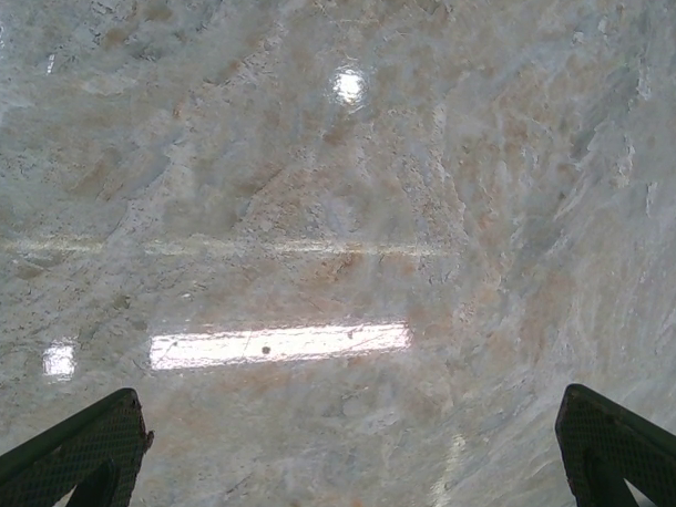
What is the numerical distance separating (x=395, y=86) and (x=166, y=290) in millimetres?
133

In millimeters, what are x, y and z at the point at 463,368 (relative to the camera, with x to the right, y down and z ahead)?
(80, 73, 273)

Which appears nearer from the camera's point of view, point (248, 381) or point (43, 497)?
point (43, 497)

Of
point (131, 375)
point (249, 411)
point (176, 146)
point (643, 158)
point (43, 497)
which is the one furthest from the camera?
point (643, 158)

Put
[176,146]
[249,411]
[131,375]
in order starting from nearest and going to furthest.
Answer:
[176,146], [131,375], [249,411]

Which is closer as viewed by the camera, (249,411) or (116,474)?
(116,474)

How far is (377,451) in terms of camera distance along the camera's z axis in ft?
0.891

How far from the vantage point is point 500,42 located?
20.2 centimetres

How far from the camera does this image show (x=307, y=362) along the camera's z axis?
228 mm

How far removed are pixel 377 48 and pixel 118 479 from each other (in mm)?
174

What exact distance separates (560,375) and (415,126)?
227mm

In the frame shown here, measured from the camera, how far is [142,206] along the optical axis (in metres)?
0.172

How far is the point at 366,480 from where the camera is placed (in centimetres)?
27.8

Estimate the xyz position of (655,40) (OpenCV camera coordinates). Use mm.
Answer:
(173, -117, 235)

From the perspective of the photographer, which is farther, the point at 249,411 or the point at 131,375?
the point at 249,411

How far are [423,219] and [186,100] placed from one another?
12.3cm

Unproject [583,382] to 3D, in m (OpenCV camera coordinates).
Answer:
(0.190, 0.100, 0.328)

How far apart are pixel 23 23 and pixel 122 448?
0.137 meters

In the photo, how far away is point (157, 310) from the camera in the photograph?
7.43 inches

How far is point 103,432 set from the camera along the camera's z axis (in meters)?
0.081

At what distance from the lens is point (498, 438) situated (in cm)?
31.4

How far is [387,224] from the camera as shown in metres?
0.215

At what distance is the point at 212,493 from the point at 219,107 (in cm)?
20.1
